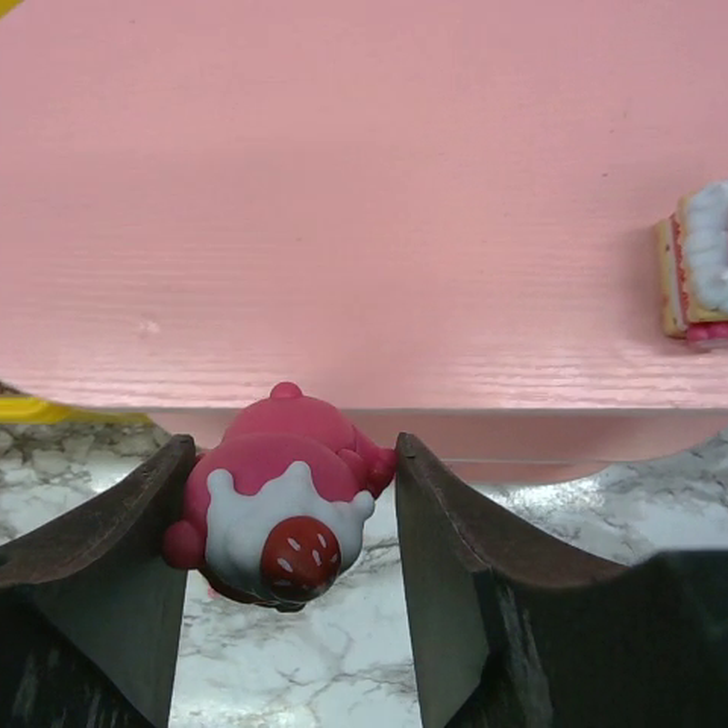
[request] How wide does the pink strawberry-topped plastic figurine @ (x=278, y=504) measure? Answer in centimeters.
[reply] about 3.6 cm
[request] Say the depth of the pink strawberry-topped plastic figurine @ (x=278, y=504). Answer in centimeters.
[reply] about 11.0 cm
